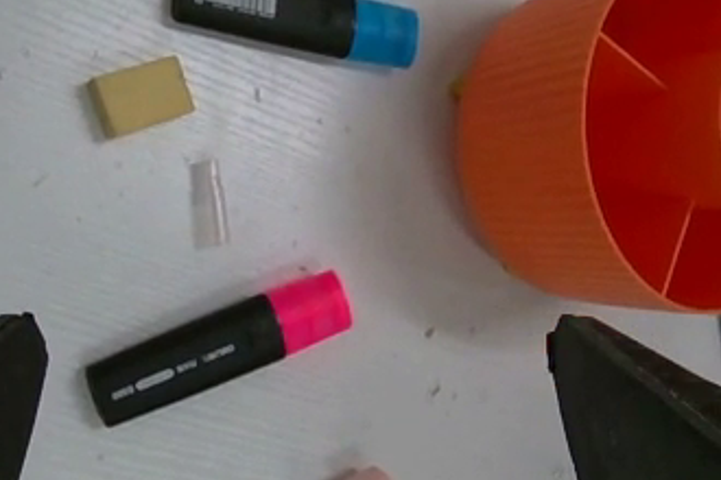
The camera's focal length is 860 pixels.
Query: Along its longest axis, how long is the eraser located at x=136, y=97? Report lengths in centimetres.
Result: 3.4 centimetres
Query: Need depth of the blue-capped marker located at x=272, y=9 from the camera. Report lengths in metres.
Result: 0.328 metres
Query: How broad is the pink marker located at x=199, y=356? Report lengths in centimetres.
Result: 2.5 centimetres
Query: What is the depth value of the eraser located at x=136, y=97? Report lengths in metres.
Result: 0.304 metres
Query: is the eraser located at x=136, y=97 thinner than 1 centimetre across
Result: no
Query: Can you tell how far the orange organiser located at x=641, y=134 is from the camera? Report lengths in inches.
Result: 12.9 inches
